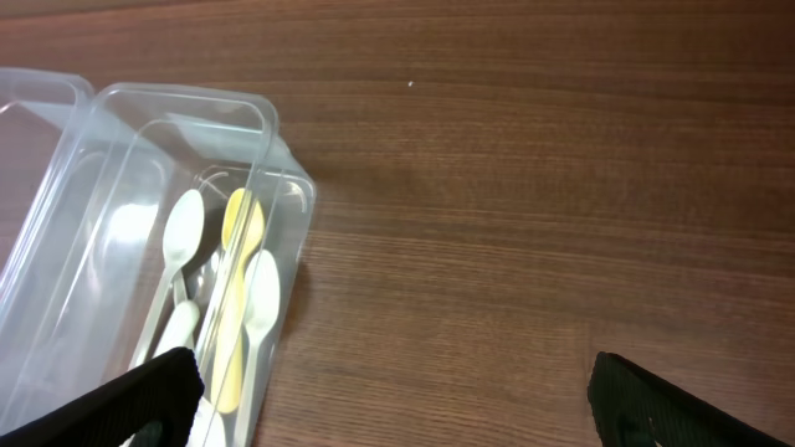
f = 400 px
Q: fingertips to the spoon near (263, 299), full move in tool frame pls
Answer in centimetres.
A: left 9.1 centimetres, down 9.4 centimetres and forward 15.9 centimetres
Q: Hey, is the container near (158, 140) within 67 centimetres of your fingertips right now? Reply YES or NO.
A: YES
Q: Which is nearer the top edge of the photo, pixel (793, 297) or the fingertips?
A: pixel (793, 297)
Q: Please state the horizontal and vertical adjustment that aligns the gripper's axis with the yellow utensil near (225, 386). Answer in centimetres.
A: left 11.6 centimetres and down 14.6 centimetres
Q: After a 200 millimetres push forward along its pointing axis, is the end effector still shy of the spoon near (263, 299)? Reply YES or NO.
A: NO
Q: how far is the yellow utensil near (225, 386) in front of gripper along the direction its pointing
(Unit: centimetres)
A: about 13.0 centimetres
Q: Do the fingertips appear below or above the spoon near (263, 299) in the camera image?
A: below
